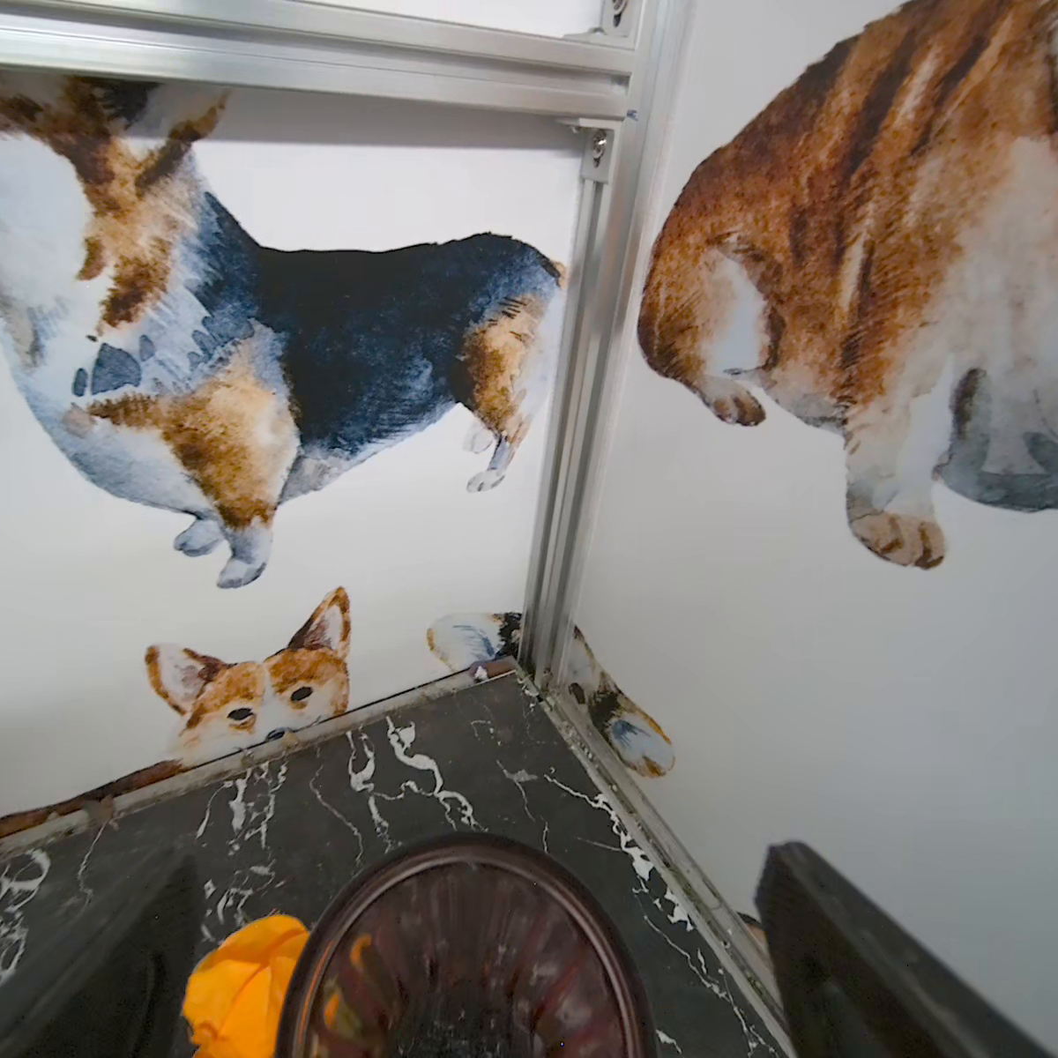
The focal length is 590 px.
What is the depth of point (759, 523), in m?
0.348
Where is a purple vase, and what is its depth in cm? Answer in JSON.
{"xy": [467, 972], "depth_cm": 19.5}
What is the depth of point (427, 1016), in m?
0.195
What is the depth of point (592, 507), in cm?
47.5
